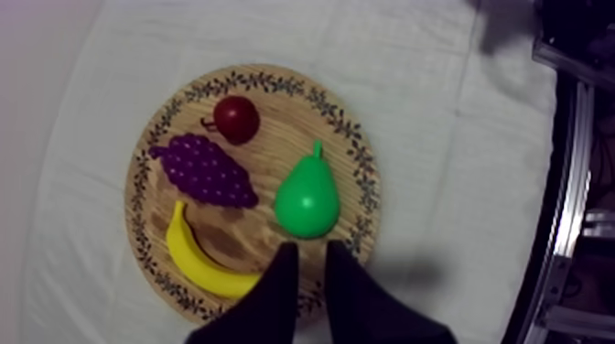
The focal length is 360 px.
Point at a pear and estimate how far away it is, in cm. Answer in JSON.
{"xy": [306, 206], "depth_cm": 33.5}
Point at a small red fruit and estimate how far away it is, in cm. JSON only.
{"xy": [235, 113], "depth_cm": 37.7}
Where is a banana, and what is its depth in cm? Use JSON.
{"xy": [219, 280], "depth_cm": 36.6}
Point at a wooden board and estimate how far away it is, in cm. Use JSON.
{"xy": [240, 234], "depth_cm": 40.7}
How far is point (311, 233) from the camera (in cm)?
34.5
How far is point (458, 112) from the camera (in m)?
0.379
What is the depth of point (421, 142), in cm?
38.3
